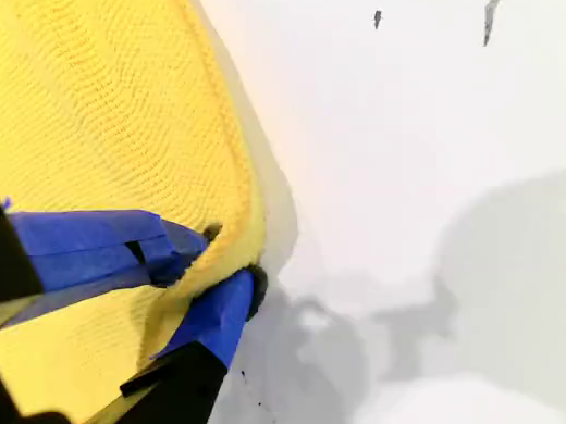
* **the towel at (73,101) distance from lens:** 16.1cm
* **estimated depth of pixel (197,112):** 14.8cm
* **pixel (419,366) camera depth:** 14.6cm
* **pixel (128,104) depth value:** 15.5cm
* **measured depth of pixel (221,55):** 15.6cm
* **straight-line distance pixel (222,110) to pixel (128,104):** 3.3cm
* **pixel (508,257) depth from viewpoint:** 13.4cm
